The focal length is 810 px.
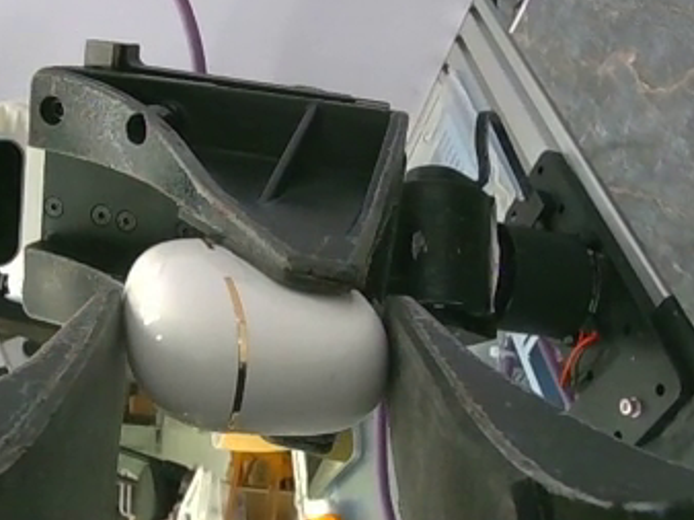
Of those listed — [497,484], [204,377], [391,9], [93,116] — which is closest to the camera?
[497,484]

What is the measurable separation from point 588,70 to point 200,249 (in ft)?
1.455

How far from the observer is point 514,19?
2.059 ft

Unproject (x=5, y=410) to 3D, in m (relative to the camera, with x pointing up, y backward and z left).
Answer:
(-0.017, -0.089, 0.039)

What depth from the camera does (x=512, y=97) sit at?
611 mm

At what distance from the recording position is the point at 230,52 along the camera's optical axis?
699 mm

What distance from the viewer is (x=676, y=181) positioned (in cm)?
43.9

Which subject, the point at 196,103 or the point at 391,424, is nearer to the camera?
the point at 391,424

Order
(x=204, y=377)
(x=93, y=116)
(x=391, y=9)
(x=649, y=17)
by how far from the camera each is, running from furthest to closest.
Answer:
(x=391, y=9) > (x=649, y=17) > (x=93, y=116) > (x=204, y=377)

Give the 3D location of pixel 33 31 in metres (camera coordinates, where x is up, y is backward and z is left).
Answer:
(0.196, -0.656, 0.269)

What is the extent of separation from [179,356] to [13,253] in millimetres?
145

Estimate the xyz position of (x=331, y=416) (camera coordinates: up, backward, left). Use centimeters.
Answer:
(-2.5, -13.3, 0.3)

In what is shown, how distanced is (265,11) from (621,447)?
64.4 cm

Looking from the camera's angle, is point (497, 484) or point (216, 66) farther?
point (216, 66)

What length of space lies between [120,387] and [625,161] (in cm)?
41.7

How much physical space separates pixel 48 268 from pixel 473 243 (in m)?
0.250

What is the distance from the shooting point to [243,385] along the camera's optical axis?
0.416ft

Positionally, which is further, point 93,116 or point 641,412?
point 641,412

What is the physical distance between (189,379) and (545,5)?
53.2 centimetres

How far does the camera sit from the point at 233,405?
5.03 inches

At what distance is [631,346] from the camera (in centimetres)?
44.6

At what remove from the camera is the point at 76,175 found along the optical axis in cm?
22.2

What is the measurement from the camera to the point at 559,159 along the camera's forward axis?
0.532 m
